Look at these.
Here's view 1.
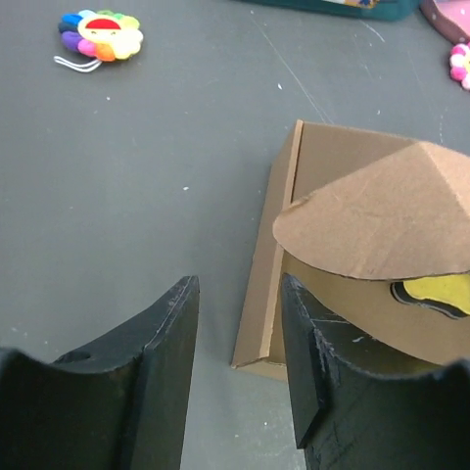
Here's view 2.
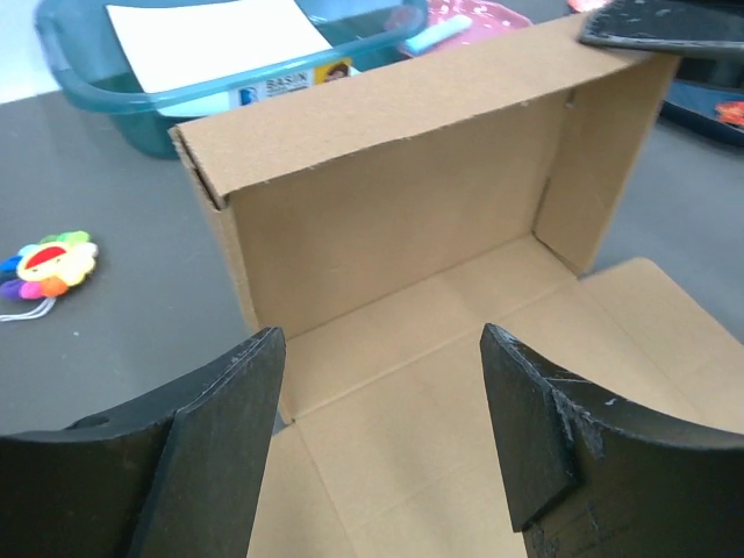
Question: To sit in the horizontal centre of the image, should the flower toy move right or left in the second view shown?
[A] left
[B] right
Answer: B

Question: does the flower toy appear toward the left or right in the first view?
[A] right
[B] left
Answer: B

